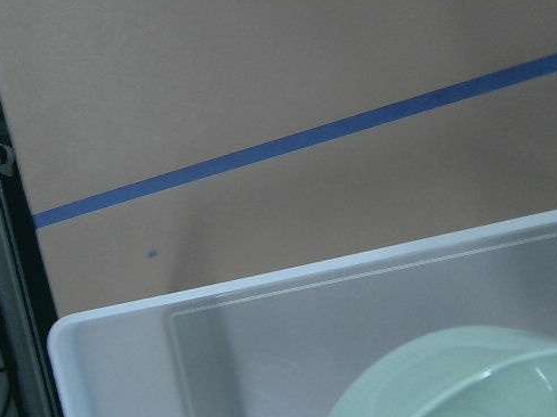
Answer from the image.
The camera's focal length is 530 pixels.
Operator: Estimate depth: the spot at (212, 312). In m, please. Number only.
Robot: 0.332
Operator: Please tell me the depth of the spot at (38, 176) as seen from the camera. In m, please. Number only.
Robot: 0.363
Operator: Less than 0.2 m from the camera: is that where the spot at (404, 82) is?
Robot: no
Operator: What distance separates the spot at (551, 283) from the camera (m)? Number only.
Robot: 0.293
Operator: what is distance of the spot at (556, 48) to the camera
In m, please. Number only.
Robot: 0.299
Operator: Quick one: depth of the spot at (355, 63) (m)? Number only.
Robot: 0.321
Operator: Please report the distance between the lens and the spot at (339, 294). In m, please. Number only.
Robot: 0.316
